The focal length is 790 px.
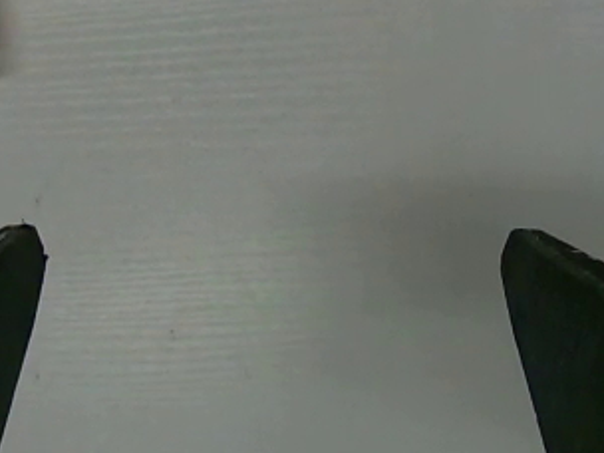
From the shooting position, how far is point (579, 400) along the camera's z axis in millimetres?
117

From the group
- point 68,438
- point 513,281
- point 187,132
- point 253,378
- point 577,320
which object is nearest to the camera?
point 577,320

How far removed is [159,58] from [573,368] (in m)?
0.164

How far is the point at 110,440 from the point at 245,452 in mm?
51

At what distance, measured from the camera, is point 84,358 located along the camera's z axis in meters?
0.283

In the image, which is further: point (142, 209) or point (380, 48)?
point (142, 209)

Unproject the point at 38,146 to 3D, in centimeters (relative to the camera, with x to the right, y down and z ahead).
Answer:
(-8.8, -2.7, 25.7)

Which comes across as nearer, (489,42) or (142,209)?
(489,42)

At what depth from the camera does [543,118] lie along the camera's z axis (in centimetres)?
22.7

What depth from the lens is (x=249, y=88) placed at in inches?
9.39

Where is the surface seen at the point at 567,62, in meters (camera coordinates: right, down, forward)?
(0.075, -0.047, 0.221)

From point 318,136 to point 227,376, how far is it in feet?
0.300

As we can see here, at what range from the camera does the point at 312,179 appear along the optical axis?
24.5cm

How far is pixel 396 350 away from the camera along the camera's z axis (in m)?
0.261

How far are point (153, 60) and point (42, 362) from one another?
12.1 centimetres

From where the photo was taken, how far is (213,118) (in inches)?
9.59

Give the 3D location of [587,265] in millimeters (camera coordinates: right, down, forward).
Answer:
(43, 6, 121)

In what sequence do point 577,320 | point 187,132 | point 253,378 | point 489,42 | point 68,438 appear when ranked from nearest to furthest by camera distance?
point 577,320
point 489,42
point 187,132
point 253,378
point 68,438

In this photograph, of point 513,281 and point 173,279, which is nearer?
point 513,281

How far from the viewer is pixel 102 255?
26.7 cm

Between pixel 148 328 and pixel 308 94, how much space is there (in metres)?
0.101

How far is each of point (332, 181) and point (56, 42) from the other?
99 mm

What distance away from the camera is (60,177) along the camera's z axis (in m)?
0.260
